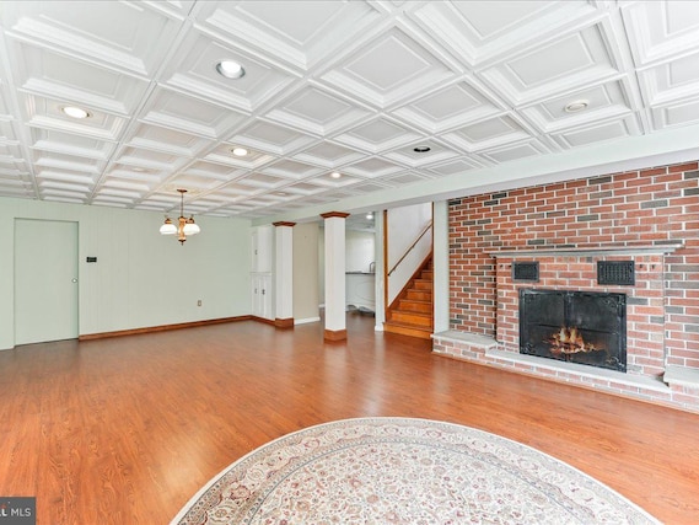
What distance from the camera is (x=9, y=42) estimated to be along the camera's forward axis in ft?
5.71

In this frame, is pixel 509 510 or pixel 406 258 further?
pixel 406 258

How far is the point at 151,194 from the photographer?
210 inches

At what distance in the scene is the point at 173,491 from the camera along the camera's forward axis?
6.75 feet

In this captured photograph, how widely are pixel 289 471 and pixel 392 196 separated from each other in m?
3.78

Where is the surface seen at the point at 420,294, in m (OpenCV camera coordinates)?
(1.44, 0.65, 6.94)

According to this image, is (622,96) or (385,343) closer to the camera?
(622,96)

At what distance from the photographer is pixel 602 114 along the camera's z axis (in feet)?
8.90

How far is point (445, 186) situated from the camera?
439 cm

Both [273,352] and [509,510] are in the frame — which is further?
[273,352]

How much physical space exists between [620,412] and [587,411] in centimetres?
28

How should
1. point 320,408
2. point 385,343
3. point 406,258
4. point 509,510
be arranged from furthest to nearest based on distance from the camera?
point 406,258 → point 385,343 → point 320,408 → point 509,510

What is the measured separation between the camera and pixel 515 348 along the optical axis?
14.7 ft

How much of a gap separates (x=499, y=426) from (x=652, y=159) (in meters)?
2.78

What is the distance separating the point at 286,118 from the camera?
2724mm

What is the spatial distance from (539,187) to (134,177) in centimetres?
523

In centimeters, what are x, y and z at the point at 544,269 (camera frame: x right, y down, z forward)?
(241, 9, 426)

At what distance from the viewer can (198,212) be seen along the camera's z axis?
697 centimetres

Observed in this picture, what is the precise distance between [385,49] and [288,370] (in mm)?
3659

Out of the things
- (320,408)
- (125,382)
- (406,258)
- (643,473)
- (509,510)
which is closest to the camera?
(509,510)

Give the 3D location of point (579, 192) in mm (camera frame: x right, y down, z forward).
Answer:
(2725, -832, 4105)

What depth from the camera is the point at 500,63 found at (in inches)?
80.0

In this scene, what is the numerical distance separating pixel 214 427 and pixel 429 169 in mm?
3435
